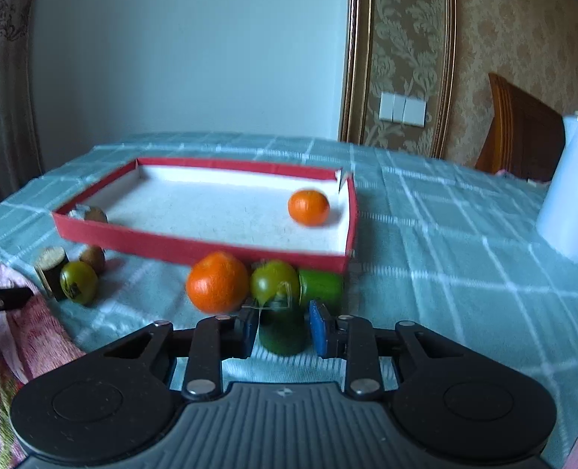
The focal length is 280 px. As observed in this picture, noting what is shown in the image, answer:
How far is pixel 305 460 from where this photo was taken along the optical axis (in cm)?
3.6

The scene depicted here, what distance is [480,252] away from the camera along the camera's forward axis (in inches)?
10.90

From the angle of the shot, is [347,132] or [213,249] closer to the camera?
[213,249]

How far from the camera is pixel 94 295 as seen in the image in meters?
0.181

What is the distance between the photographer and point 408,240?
289 millimetres

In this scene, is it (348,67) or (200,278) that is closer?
(200,278)

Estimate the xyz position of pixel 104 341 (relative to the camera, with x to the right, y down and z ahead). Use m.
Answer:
(-0.128, 0.074, 0.153)

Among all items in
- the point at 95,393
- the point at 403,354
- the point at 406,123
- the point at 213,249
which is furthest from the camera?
the point at 406,123

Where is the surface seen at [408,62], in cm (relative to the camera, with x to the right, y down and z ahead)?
(39.4, -56.6, 73.3)

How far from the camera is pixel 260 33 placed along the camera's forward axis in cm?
73.1

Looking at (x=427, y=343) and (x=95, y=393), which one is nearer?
(x=95, y=393)

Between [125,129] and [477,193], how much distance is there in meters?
1.088

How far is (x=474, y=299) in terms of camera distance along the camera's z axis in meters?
0.211

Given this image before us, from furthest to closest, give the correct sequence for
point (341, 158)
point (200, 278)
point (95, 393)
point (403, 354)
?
point (341, 158) → point (200, 278) → point (403, 354) → point (95, 393)

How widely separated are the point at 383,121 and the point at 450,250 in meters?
0.695

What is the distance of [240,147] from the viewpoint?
0.571 m

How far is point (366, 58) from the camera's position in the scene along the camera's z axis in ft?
2.356

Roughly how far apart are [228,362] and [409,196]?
35.7cm

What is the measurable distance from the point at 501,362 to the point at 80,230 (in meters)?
0.395

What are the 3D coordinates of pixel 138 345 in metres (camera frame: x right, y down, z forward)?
(-0.047, 0.034, 0.073)

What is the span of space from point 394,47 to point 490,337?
88.5 centimetres

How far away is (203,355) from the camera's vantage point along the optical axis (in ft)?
0.226

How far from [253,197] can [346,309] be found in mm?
198
